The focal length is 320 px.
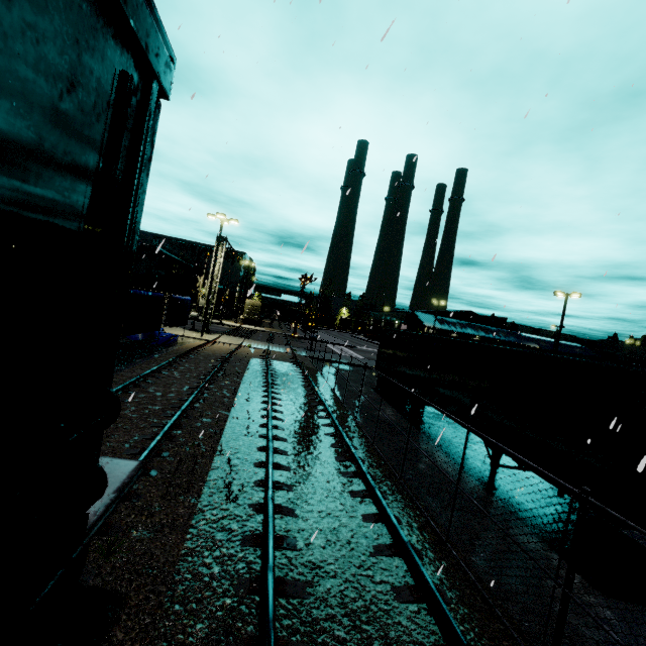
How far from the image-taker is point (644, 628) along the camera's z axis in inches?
197

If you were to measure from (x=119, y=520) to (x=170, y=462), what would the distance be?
1791mm

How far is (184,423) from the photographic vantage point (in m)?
8.31

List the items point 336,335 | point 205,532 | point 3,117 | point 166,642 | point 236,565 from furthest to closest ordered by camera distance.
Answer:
point 336,335
point 205,532
point 236,565
point 166,642
point 3,117

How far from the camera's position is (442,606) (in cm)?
387

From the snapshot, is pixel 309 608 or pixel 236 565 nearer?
pixel 309 608

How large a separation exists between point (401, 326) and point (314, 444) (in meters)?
63.5

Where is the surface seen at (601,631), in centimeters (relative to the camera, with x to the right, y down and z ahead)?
(412, 457, 479)

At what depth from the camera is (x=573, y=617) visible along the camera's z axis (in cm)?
491

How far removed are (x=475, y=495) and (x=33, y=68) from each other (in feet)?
34.0

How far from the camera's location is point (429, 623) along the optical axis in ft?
12.6

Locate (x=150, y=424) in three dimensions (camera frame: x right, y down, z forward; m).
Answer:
(-4.22, 2.49, 7.92)

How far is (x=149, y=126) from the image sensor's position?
208cm

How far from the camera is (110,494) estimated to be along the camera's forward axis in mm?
2840

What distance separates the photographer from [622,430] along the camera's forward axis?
5785mm

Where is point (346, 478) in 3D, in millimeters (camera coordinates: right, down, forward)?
(515, 3387, 7016)

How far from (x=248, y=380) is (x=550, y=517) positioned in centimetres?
1153

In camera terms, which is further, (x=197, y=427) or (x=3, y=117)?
(x=197, y=427)

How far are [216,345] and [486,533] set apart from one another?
20.3m

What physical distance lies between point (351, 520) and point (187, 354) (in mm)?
14205

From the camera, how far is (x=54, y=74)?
1.31 m

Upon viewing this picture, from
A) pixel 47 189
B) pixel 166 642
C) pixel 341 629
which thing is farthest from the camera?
pixel 341 629

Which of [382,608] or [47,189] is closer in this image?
[47,189]
